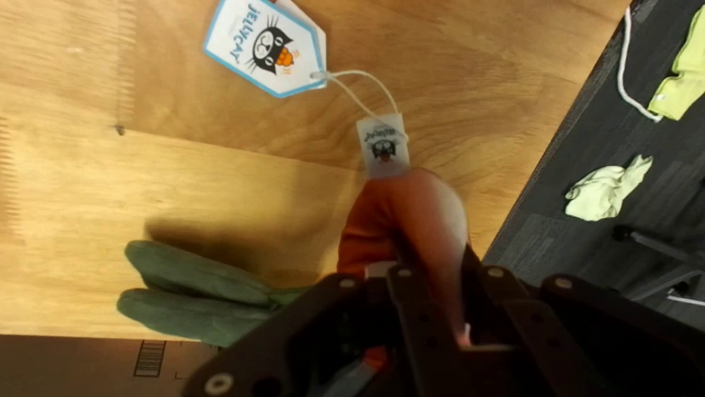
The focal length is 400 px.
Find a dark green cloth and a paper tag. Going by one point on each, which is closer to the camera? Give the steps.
Dark green cloth: at (196, 296), depth ≈ 22.0 cm
Paper tag: at (383, 137), depth ≈ 17.6 cm
Depths: 17.6 < 22.0
Answer: paper tag
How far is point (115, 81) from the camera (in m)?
0.181
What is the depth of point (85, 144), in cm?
19.3
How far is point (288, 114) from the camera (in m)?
0.206
